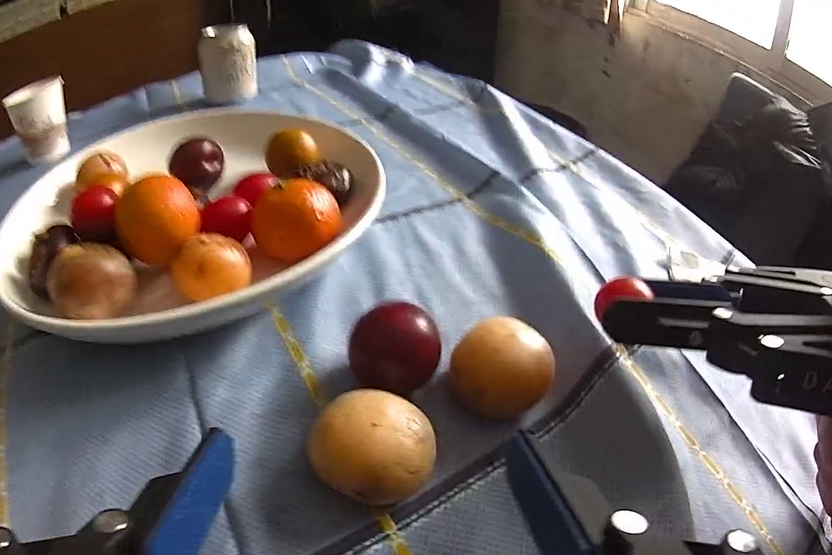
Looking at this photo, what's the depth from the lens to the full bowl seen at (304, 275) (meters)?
Approx. 0.184 meters.
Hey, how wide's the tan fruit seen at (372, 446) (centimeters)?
Approx. 4.3 centimeters.
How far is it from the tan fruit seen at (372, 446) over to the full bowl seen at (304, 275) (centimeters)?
Approx. 8.2 centimeters.
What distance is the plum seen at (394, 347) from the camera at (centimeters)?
Approx. 16.8 centimeters.
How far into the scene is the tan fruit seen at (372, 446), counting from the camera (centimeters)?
Approx. 13.5 centimeters.
